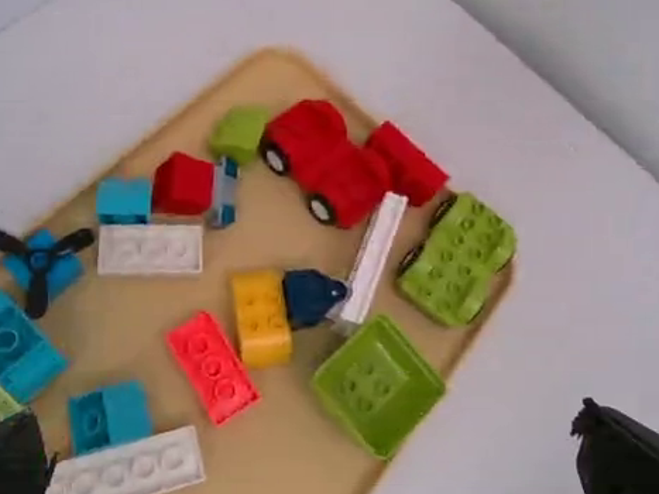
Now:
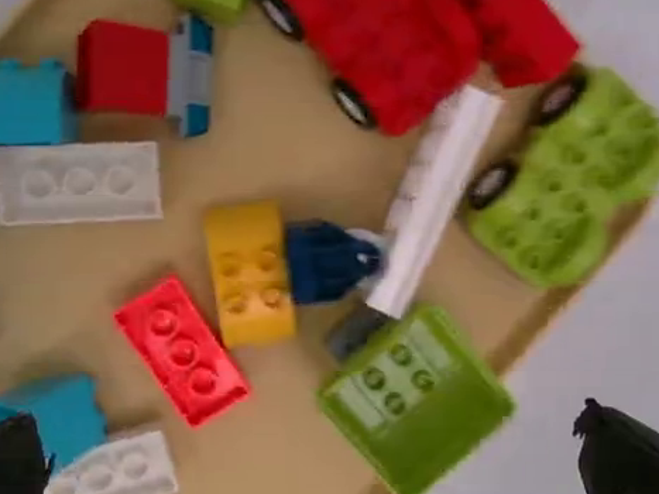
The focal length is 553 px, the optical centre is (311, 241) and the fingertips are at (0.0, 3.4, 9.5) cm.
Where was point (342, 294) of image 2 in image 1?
[321, 319]
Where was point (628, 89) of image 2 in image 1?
[482, 203]
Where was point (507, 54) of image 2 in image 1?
[407, 183]
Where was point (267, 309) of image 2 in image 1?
[274, 329]
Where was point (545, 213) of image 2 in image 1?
[446, 275]
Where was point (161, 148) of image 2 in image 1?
[204, 231]
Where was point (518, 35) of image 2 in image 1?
[412, 172]
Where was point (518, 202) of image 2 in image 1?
[427, 265]
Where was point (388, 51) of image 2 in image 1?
[341, 178]
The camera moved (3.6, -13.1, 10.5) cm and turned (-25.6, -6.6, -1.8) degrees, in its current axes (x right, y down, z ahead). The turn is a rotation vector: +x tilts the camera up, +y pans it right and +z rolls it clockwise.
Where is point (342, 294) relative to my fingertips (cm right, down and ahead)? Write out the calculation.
Same point in image 1: (321, 319)
Lens distortion: small
With the camera's turn undone = (321, 319) rotated by (25.6, 6.6, 1.8) degrees = (389, 67)
Disparity in y = 67 − 294 = -227 px
Pixels from centre = 67 − 241 = -174 px
Depth = (focal length × move down − pixels from centre × move ahead) / disparity = (553 × (-13.1) − (-174) × 10.5) / (-227) = (-7244.3 − (-1827)) / (-227) = -5417.3 / (-227) = 23.9 cm
Right of the camera = (x − centre x) × depth / focal length = (342 − 311) × 23.9 / 553 = 1.3 cm
Down from the camera = (y − centre y) × depth / focal length = (294 − 241) × 23.9 / 553 = 2.3 cm
From the fingertips = (right, down, depth) − fingertips = (1.3, 2.3, 23.9) − (0.0, 3.4, 9.5) = (1.3, -1.1, 14.4) cm
Would the fingertips close on that exact spot? no
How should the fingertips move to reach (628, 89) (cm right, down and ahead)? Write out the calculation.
Same point in image 1: (482, 203)
Lens distortion: small
With the camera's turn undone = (482, 203) rotated by (25.6, 6.6, 1.8) degrees = (593, -74)
Disparity in y = -74 − 89 = -163 px
Pixels from centre = -74 − 241 = -315 px
Depth = (focal length × move down − pixels from centre × move ahead) / disparity = (553 × (-13.1) − (-315) × 10.5) / (-163) = (-7244.3 − (-3307.5)) / (-163) = -3936.8 / (-163) = 24.2 cm
Right of the camera ≈ 14.1 cm
Down from the camera ≈ -6.7 cm
From the fingertips = (right, down, depth) − fingertips = (14.1, -6.7, 24.2) − (0.0, 3.4, 9.5) = (14.1, -10.1, 14.7) cm
Would the fingertips close on that exact spot? no
